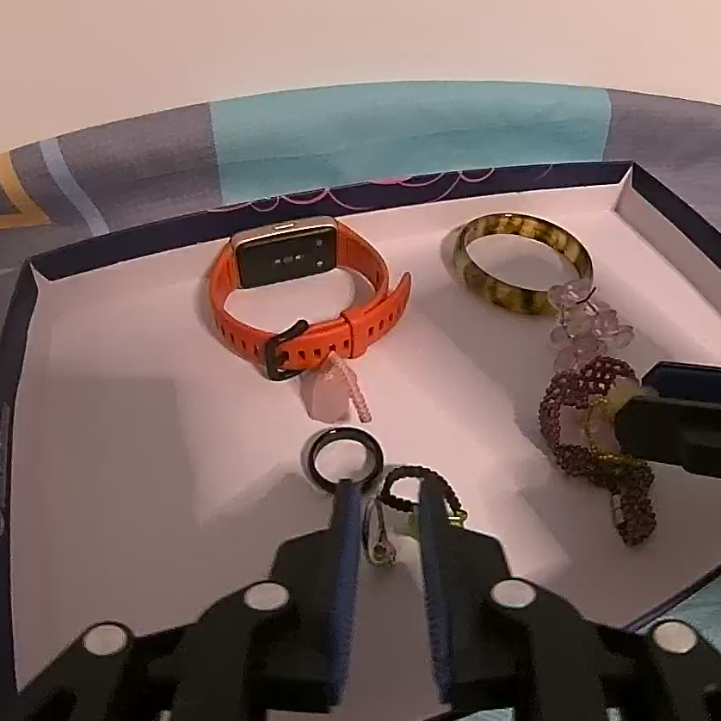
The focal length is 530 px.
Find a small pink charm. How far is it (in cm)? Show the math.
Position in the image: (335, 394)
Opposite edges: (320, 367), (342, 423)
Size in pixels = √((342 - 320)² + (423 - 367)²) = 60 px
Physical size ≈ 1.9 cm
Depth = focal length × physical size / size in pixels = 530 × 1.9 / 60 = 16.8 cm
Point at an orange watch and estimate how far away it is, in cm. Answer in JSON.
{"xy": [295, 294], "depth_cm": 20.6}
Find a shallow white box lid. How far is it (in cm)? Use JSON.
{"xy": [107, 406], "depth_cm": 16.0}
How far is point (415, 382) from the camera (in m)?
0.179
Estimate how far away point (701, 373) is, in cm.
13.6
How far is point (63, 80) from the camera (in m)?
0.209
